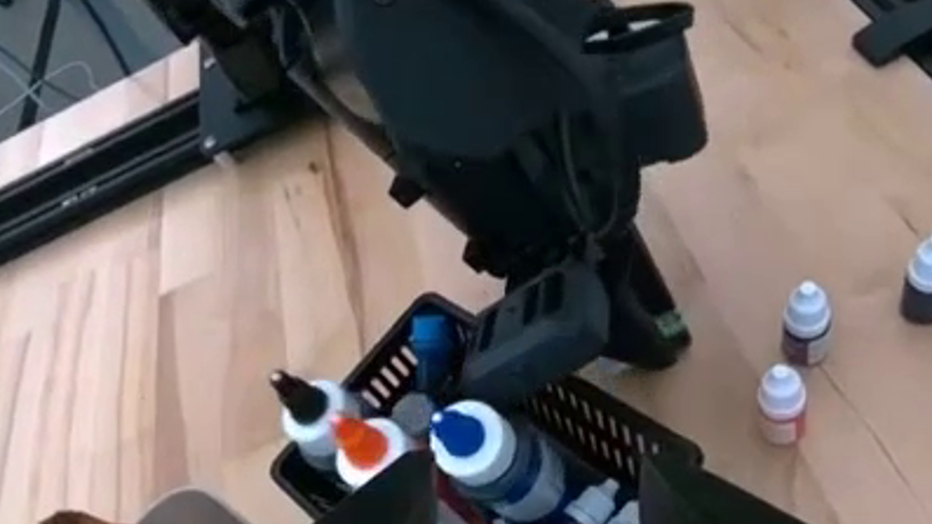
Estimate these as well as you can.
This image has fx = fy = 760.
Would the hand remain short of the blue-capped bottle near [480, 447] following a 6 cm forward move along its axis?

Yes.

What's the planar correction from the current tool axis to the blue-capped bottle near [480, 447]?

Left: 0.8 cm, then down: 5.8 cm.

